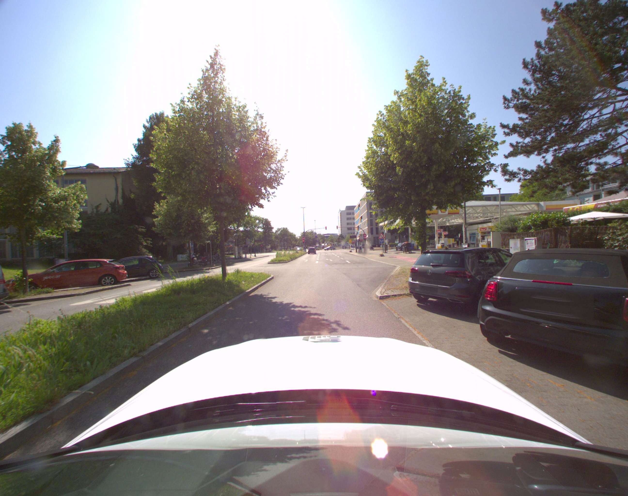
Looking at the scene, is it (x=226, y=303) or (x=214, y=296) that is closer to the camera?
(x=226, y=303)

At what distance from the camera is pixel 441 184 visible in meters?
7.73

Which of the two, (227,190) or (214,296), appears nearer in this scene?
(214,296)

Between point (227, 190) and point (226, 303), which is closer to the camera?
point (226, 303)

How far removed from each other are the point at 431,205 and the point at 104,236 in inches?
1380

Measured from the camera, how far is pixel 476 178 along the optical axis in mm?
7775

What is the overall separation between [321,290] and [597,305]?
6.29 m

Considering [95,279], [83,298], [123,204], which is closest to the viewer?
[83,298]

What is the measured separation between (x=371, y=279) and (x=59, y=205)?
12.9m

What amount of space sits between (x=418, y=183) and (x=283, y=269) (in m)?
10.8

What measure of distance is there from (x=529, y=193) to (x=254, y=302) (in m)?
13.9

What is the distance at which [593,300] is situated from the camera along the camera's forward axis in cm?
259

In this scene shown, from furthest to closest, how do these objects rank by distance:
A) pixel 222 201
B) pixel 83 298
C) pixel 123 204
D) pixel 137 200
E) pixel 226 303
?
pixel 123 204, pixel 137 200, pixel 83 298, pixel 222 201, pixel 226 303

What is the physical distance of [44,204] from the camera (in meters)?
9.34

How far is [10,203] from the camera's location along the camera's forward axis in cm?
883

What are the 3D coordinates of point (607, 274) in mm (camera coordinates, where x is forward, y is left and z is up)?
(2701, -3317, -320)

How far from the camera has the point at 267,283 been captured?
9.80m

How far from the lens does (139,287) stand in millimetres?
10907

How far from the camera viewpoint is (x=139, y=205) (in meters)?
29.8

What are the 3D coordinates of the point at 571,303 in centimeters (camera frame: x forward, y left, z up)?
(275, -297, -65)

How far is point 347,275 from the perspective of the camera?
12374 millimetres

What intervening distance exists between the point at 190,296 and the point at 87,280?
9.03m

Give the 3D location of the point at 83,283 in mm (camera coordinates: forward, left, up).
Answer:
(11081, 11080, -1702)
